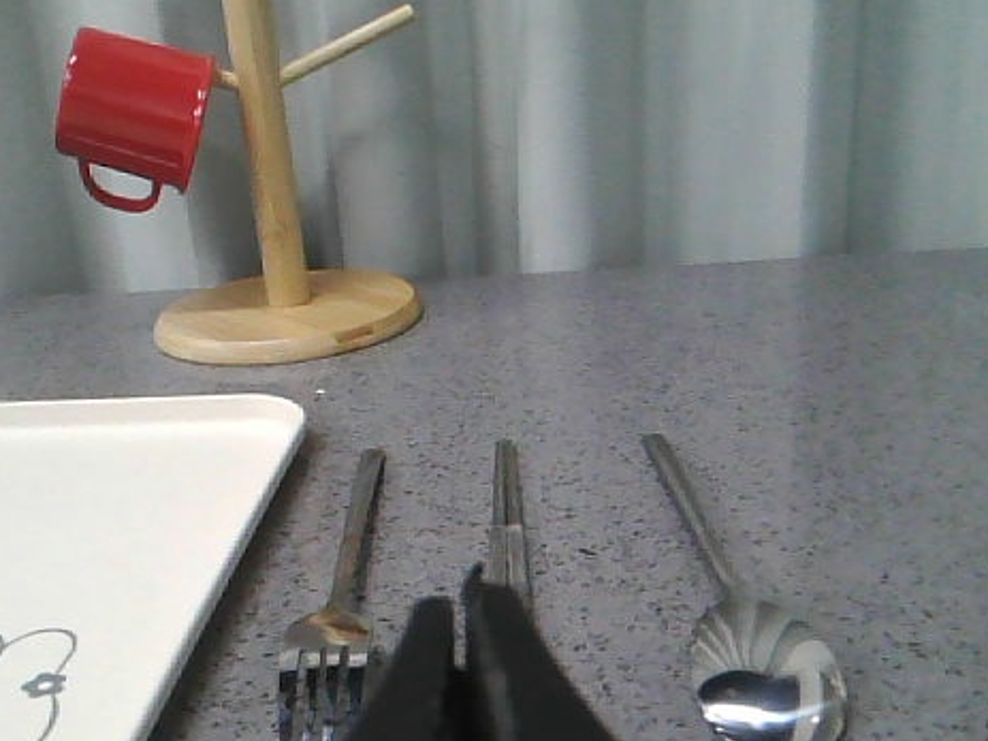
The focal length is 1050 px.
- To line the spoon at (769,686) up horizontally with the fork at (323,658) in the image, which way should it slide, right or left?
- Left
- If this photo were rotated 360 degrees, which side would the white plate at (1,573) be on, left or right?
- Left
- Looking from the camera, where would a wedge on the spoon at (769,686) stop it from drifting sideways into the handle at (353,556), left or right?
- Left
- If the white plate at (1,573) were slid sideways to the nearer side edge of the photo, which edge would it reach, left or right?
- Left
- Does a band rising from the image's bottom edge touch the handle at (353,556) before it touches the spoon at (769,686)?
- No
